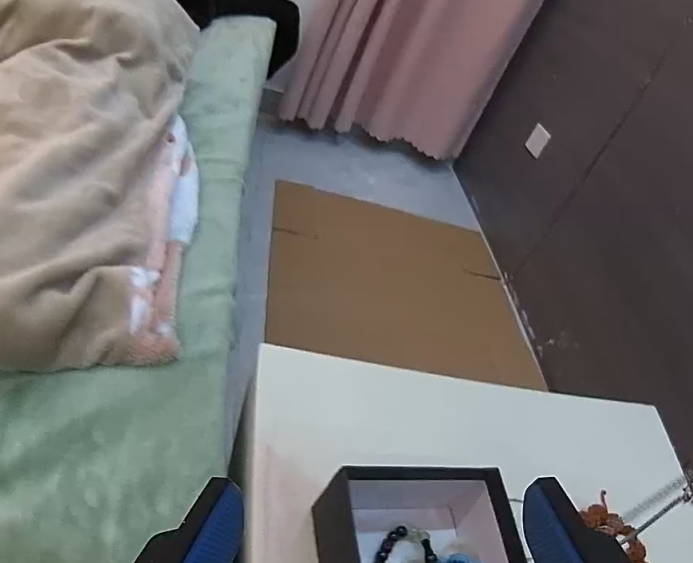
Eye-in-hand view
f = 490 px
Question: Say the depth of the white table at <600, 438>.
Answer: Depth: 40.9 cm.

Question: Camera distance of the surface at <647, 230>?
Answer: Depth: 92.9 cm.

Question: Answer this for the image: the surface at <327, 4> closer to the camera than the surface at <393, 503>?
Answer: No.

